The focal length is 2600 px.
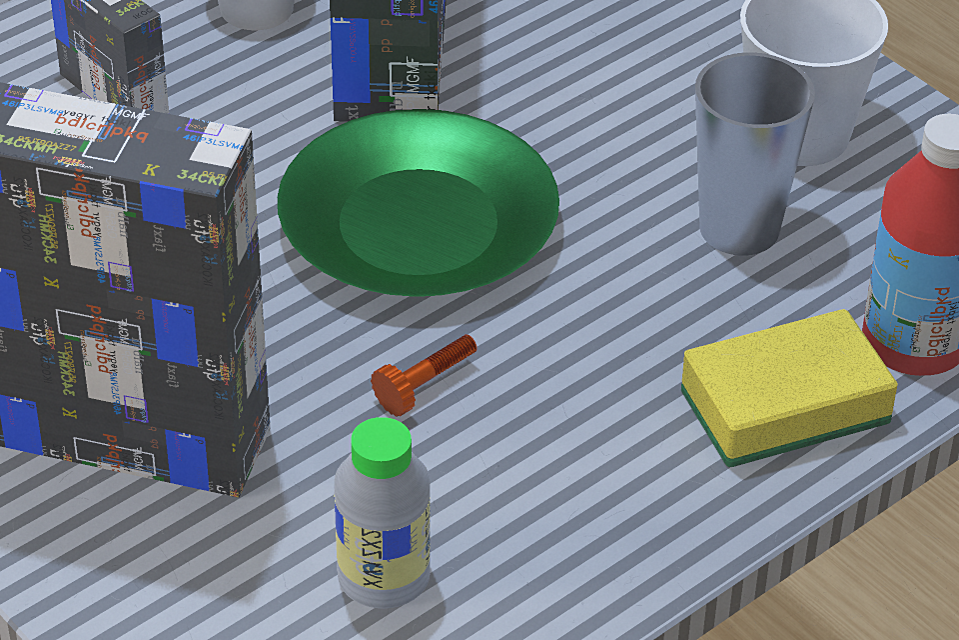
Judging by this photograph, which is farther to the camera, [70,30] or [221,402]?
[70,30]

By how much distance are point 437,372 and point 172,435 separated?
160 mm

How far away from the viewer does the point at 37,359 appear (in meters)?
1.368

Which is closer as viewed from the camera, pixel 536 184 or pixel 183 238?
pixel 183 238

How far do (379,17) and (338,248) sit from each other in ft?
0.482

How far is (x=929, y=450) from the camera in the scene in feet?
4.712

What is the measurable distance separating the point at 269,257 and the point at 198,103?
152mm

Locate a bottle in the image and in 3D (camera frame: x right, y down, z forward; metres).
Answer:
(383, 517), at (-0.048, 0.098, 1.300)

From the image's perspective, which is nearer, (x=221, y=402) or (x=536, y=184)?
(x=221, y=402)

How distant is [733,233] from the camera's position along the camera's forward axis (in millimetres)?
1533

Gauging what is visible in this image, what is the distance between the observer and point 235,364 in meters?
1.343

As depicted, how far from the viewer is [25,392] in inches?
54.70

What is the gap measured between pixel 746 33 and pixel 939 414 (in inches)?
10.40

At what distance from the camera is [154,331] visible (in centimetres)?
132.9

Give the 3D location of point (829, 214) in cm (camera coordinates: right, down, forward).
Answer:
(21.2, -6.4, 157.3)

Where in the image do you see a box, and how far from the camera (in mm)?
(112, 51), 1586 mm

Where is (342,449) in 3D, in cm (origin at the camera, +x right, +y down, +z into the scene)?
(-7.5, 7.1, 142.9)

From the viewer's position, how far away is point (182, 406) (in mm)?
1363

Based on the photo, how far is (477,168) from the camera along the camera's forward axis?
158.7 cm
